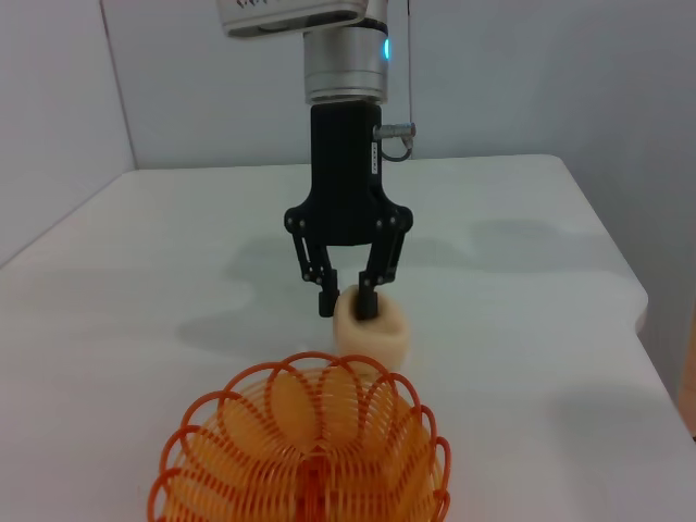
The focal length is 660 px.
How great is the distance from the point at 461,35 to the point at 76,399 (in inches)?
23.31

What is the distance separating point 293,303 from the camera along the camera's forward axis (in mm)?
550

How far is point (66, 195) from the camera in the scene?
0.752 metres

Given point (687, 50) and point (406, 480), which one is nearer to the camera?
point (406, 480)

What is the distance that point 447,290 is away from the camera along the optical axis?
0.553 metres

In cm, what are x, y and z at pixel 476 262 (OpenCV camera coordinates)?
(12.3, -0.1, 59.8)

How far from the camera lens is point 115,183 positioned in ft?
2.846

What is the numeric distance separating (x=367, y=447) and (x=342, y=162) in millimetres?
173

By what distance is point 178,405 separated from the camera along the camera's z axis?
1.431ft

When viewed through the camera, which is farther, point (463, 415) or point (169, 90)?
point (169, 90)

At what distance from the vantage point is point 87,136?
0.787m

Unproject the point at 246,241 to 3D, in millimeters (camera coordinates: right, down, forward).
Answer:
(-96, -22, 671)

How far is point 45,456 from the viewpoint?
15.75 inches

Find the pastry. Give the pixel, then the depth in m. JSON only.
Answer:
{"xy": [373, 331], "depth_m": 0.432}

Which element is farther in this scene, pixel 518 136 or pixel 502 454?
pixel 518 136

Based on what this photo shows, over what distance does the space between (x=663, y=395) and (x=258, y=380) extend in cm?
25.1

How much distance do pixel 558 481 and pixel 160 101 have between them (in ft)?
2.289

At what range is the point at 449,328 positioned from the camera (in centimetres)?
50.0
